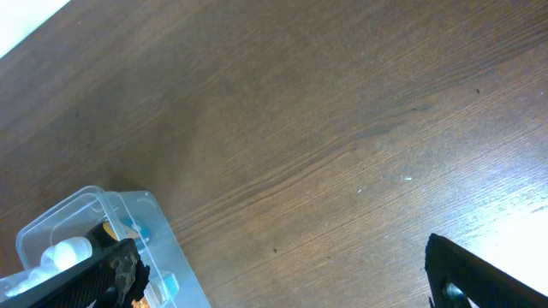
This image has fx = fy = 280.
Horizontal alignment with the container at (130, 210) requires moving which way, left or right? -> left
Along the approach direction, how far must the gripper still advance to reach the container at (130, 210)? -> 19.5 centimeters
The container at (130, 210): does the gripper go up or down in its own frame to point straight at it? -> down
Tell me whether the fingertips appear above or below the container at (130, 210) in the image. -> below
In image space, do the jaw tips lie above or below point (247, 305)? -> above
